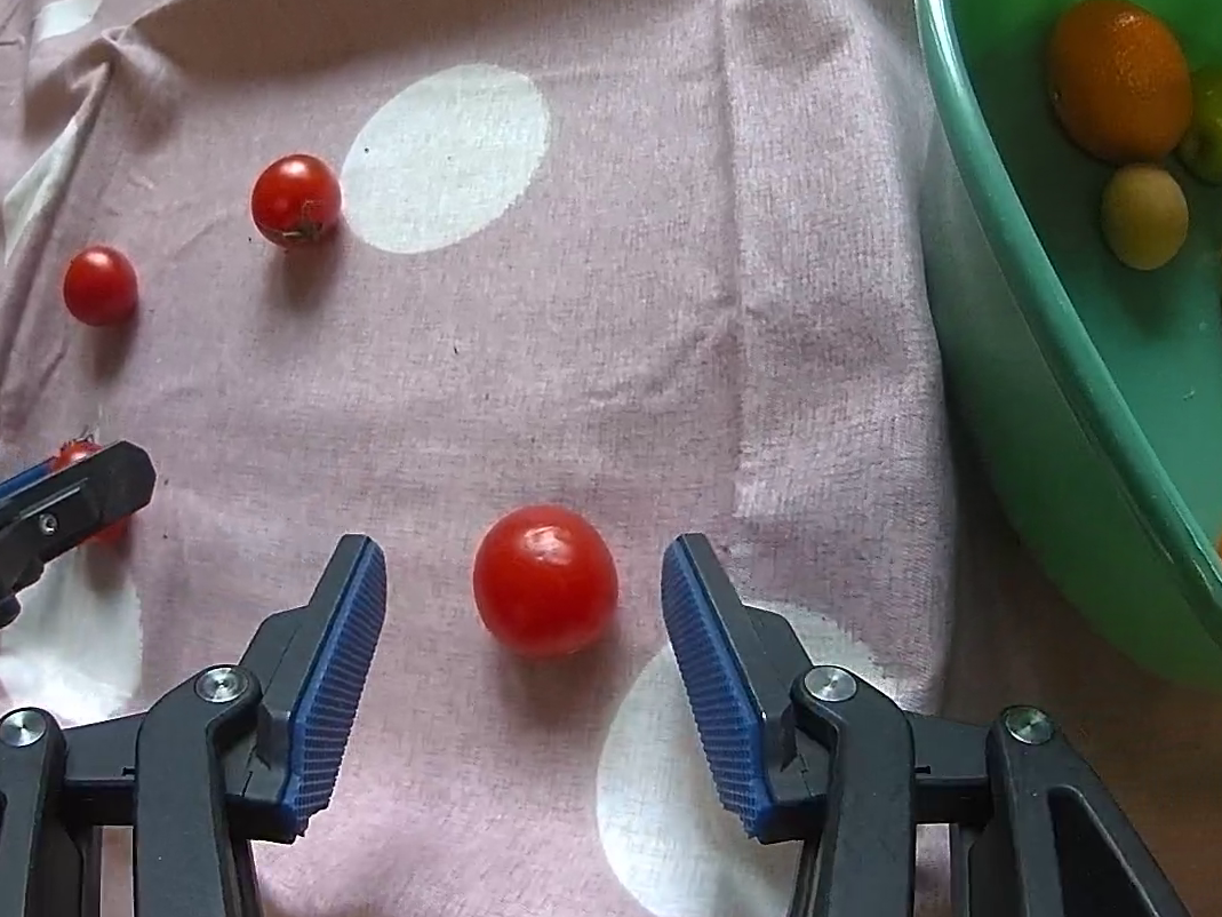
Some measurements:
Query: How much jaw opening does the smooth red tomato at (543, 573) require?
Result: 0.028 m
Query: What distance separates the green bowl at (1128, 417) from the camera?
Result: 0.057 m
